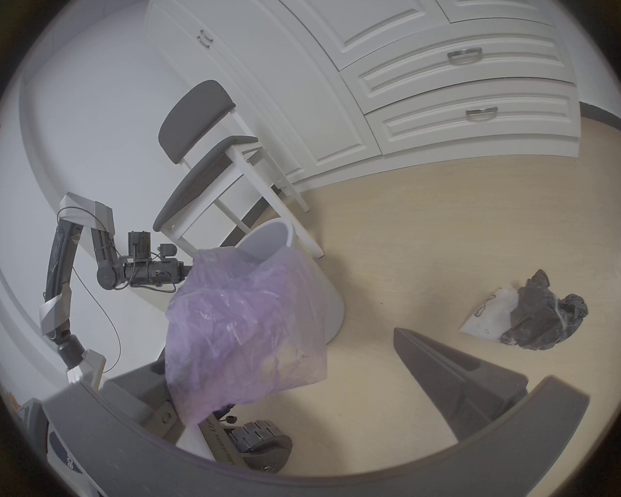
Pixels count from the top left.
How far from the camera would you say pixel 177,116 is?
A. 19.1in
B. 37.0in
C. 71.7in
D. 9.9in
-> A
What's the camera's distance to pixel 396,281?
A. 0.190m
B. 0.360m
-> B
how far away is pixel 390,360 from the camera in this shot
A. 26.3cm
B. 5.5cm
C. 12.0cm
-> A
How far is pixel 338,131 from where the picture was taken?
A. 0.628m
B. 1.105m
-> A
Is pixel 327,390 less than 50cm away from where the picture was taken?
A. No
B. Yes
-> B
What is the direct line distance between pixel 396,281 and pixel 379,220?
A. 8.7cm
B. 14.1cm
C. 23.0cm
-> C
